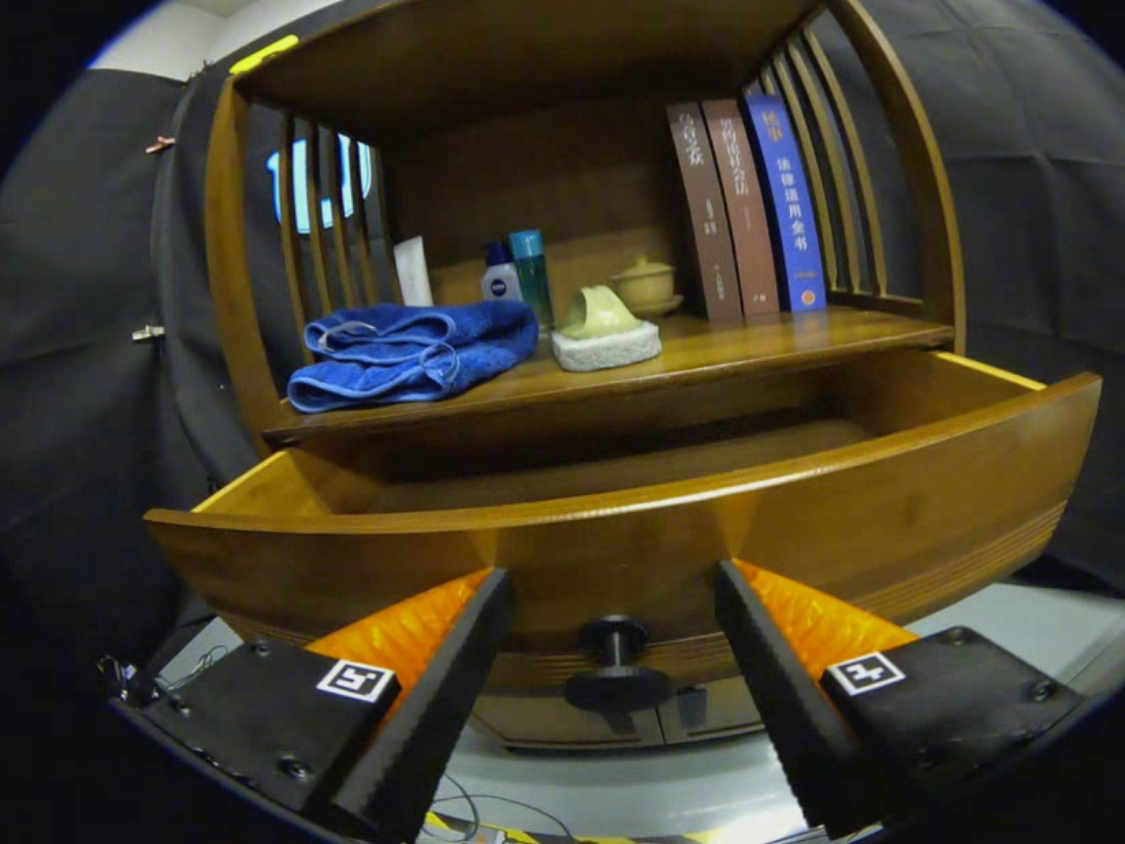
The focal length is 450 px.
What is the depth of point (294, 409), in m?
0.307
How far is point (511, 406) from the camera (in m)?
0.270
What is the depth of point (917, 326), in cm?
27.1
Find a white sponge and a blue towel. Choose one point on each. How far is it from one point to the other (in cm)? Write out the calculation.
White sponge: pixel (628, 348), depth ≈ 29.4 cm
Blue towel: pixel (402, 350), depth ≈ 30.9 cm
Difference in the image plane ≈ 16.7 cm
Depth difference = 30.9 - 29.4 = 1.5 cm
Distance = √(difference in the image plane² + depth difference²) = √(16.7² + 1.5²) = 16.8 cm
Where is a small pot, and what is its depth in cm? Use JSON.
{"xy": [639, 282], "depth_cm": 48.0}
